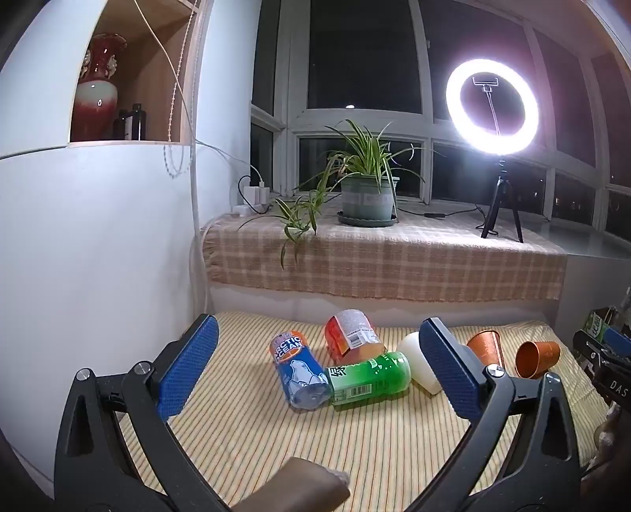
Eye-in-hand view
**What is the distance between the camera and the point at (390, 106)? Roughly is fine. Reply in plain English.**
In camera coordinates, the point at (390, 106) has a depth of 102 cm.

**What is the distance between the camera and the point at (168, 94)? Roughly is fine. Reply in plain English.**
In camera coordinates, the point at (168, 94) has a depth of 40 cm.

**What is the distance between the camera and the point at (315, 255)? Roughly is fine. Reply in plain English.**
In camera coordinates, the point at (315, 255) has a depth of 49 cm.

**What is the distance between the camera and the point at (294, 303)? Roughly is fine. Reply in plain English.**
In camera coordinates, the point at (294, 303) has a depth of 54 cm.

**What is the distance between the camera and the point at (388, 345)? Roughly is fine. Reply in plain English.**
In camera coordinates, the point at (388, 345) has a depth of 43 cm.

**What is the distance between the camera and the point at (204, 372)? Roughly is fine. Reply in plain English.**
In camera coordinates, the point at (204, 372) has a depth of 35 cm.

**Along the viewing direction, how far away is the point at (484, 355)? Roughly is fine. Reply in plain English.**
The distance from the camera to the point at (484, 355) is 30 cm.

